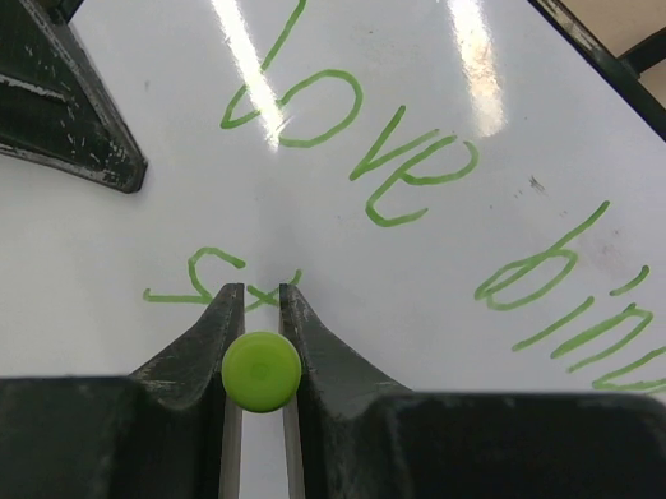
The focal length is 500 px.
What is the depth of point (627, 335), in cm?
16.6
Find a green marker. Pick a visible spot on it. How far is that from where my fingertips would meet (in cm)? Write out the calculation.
Where the fingertips would meet: at (263, 295), depth ≈ 14.9 cm
Green marker: at (260, 370), depth ≈ 8.6 cm
Ahead = object depth - fingertip depth = 8.6 - 14.9 = -6.3 cm
Right of the fingertips ≈ 0.0 cm
Down from the fingertips ≈ 0.5 cm
Total distance = √(ahead² + right² + down²) = √((-6.3)² + 0.0² + 0.5²) = 6.3 cm
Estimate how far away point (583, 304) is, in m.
0.166
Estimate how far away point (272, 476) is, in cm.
19.8
